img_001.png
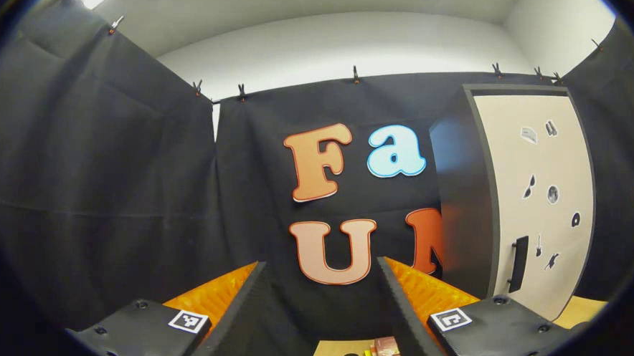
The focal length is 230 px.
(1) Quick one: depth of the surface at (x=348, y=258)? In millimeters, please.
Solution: 817
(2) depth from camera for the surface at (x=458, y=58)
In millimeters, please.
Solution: 1234
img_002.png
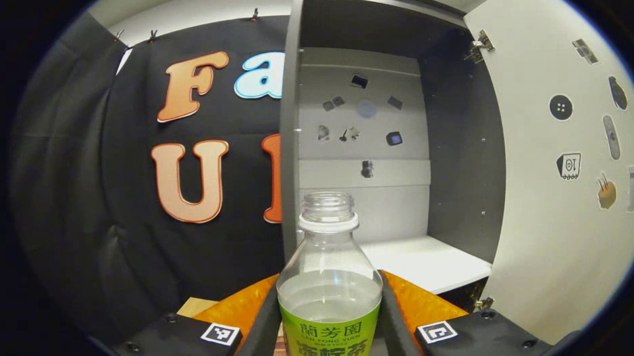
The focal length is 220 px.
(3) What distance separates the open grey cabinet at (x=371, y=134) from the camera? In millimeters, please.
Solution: 522
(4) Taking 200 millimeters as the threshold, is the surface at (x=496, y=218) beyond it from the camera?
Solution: yes
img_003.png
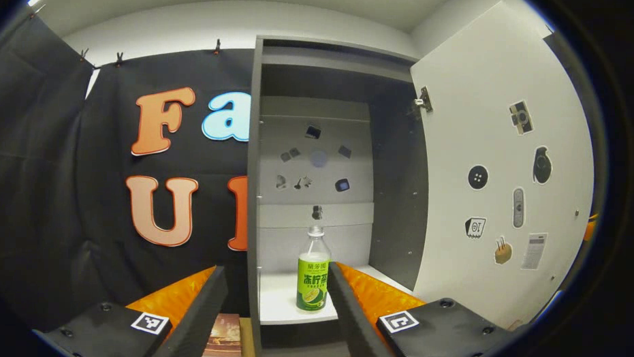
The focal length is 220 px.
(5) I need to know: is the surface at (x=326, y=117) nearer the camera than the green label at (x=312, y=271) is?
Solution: no
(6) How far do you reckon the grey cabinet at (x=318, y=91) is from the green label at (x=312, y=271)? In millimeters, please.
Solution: 508
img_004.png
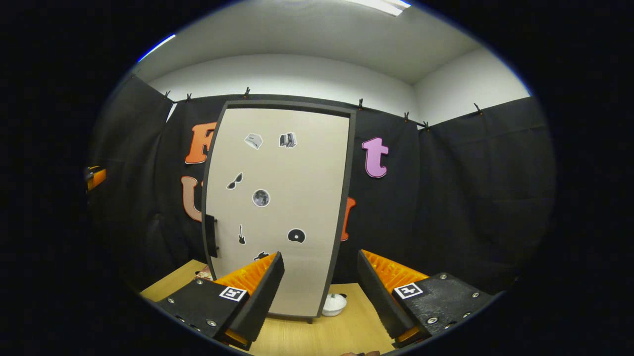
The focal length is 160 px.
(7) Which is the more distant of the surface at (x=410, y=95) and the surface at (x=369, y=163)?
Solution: surface at (x=410, y=95)
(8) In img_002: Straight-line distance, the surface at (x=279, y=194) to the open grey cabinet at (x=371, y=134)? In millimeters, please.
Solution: 341
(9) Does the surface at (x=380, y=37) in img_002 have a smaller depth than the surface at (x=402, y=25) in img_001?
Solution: yes
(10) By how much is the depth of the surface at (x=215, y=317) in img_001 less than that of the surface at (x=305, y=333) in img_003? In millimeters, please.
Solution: 346
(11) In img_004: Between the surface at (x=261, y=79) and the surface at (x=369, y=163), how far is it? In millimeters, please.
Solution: 1560
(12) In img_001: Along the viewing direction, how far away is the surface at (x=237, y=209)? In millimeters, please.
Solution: 905
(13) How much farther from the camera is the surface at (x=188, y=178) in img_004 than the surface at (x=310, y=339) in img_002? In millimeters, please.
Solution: 803
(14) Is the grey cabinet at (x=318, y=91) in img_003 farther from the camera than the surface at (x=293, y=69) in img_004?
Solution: no
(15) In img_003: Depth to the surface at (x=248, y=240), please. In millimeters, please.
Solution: 308
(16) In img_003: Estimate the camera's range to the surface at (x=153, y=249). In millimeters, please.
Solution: 629
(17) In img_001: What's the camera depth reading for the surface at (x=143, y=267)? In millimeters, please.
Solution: 434
